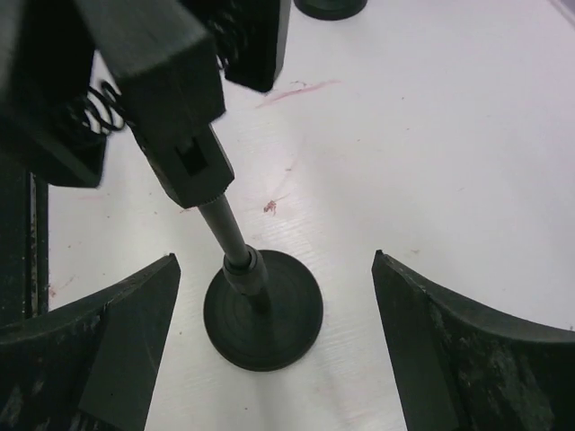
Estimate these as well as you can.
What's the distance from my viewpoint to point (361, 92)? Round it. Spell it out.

Forty-four centimetres

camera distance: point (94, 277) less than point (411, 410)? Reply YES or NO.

NO

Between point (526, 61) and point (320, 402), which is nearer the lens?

Point (320, 402)

